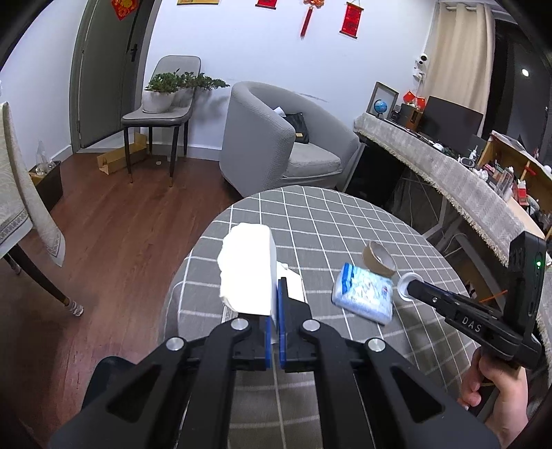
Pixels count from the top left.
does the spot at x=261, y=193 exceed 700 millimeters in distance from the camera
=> no
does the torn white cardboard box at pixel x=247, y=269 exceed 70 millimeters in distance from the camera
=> yes
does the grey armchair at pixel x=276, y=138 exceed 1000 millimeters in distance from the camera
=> no
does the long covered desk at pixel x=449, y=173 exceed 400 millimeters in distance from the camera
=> yes
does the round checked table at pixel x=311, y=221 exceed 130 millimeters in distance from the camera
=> yes
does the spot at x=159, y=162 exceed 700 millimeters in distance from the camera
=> yes
